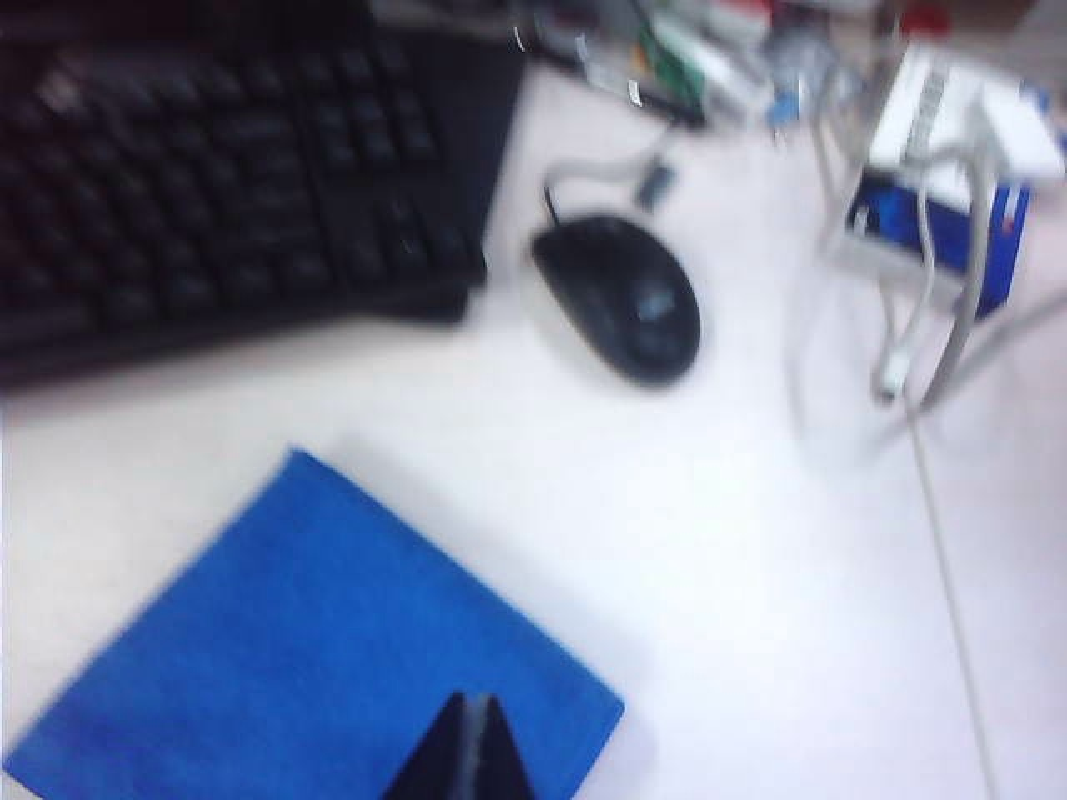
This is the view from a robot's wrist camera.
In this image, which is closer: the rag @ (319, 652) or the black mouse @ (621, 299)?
the rag
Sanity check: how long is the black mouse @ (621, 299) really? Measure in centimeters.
10.3 cm
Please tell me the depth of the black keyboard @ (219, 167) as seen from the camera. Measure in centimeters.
34.8 cm
